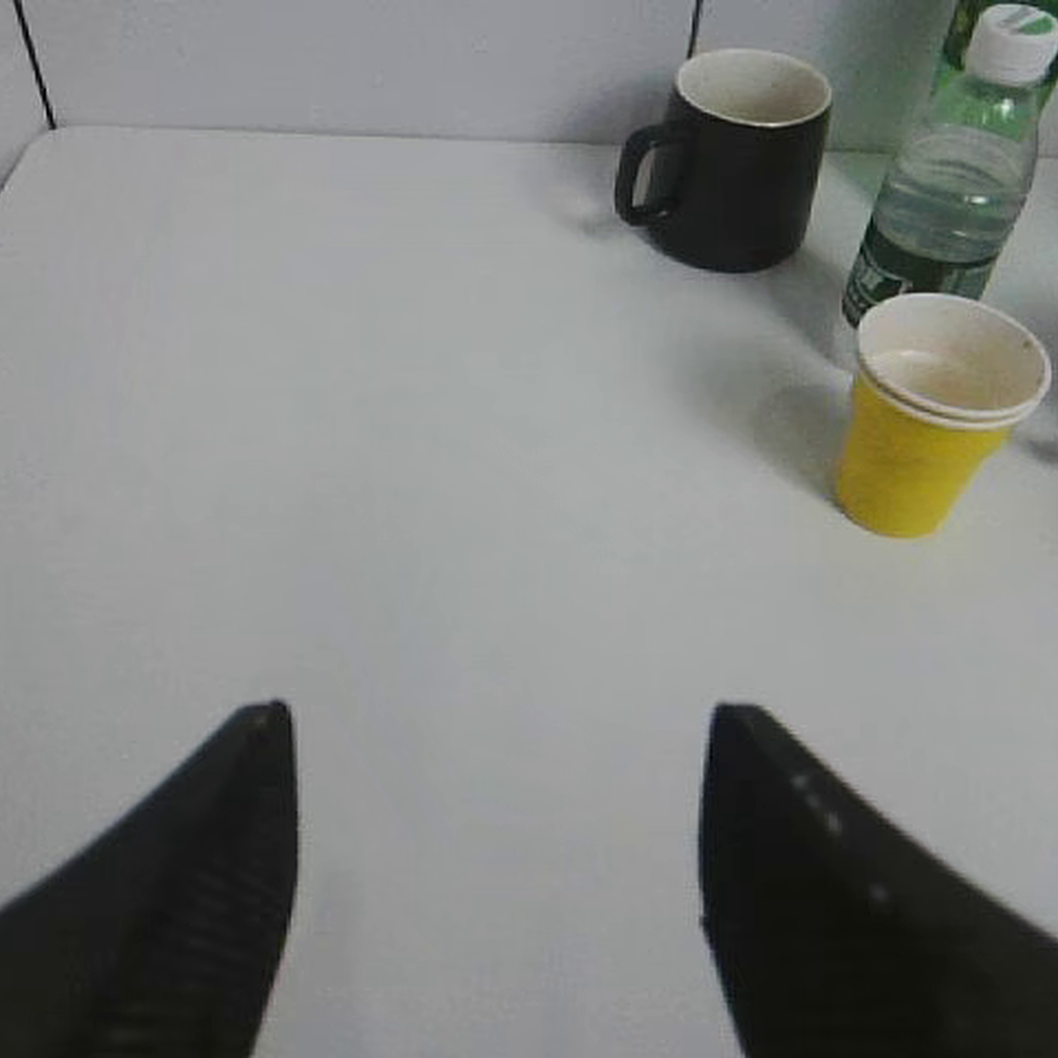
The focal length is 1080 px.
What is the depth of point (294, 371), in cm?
52.7
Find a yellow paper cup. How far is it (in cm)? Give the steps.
Pixel: (935, 417)
Edges: (926, 533), (962, 298)
Apparent size = √((962 − 926)² + (533 − 298)²) = 238 px
Physical size ≈ 9.8 cm
Distance from the camera = focal length × physical size / apparent size = 1080 × 9.8 / 238 = 44.5 cm
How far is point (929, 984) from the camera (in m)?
0.073
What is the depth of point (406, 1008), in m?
0.326
